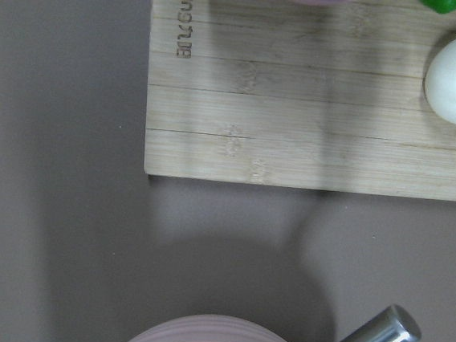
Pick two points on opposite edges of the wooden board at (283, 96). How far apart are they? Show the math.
Actual span ≈ 20.0 cm
Opposite edges: (148, 94), (425, 100)
Span in pixels = √((425 − 148)² + (100 − 94)²) = 277 px
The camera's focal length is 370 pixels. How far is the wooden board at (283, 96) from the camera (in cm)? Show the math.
Depth = focal length × actual span ÷ span in pixels = 370 × 20.0 ÷ 277 = 26.7 cm
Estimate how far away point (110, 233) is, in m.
0.30
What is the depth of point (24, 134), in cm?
28.8
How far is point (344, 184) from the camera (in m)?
0.28
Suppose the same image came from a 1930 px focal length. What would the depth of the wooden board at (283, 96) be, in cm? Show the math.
Depth = focal length × actual span ÷ span in pixels = 1930 × 20.0 ÷ 277 = 139.4 cm
